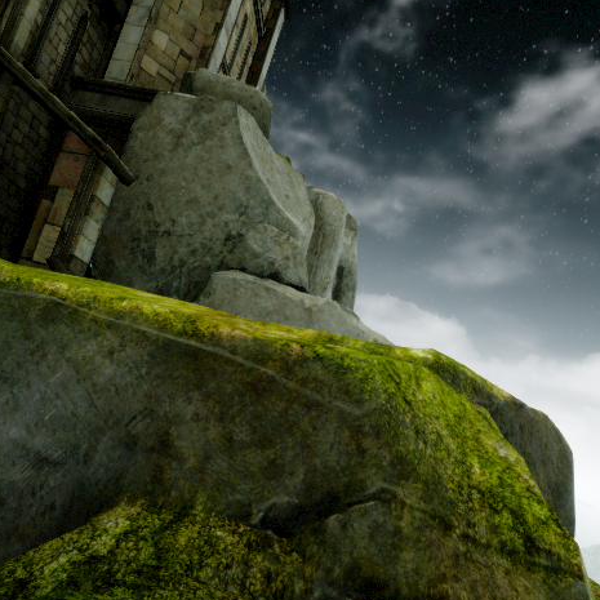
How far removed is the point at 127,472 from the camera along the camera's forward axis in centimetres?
156

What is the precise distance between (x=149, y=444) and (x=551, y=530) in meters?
1.54

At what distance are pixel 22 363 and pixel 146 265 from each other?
7.21m

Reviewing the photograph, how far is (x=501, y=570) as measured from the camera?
132cm

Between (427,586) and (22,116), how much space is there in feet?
39.6

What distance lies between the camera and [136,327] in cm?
190

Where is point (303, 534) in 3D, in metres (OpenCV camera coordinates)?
(0.01, 0.80, 1.33)

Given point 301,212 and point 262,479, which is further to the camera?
point 301,212

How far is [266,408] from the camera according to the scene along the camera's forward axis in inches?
63.0

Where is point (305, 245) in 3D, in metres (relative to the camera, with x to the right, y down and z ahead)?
(0.08, -1.42, 11.43)

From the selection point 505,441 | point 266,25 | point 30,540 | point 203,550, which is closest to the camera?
point 203,550

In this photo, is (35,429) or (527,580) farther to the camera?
(35,429)

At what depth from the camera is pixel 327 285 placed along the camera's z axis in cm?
1422

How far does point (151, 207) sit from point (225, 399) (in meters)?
8.39

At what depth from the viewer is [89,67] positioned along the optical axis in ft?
38.0

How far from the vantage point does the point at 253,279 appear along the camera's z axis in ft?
26.2

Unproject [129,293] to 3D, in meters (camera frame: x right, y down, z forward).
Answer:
(-1.17, -0.04, 2.73)

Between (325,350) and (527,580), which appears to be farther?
(325,350)

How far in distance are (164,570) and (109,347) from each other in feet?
3.50

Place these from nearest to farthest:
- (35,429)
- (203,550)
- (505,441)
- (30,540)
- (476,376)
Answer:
(203,550)
(30,540)
(35,429)
(505,441)
(476,376)

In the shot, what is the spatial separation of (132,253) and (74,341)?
7534mm

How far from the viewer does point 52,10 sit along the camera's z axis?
1010 cm

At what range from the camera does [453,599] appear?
119 centimetres
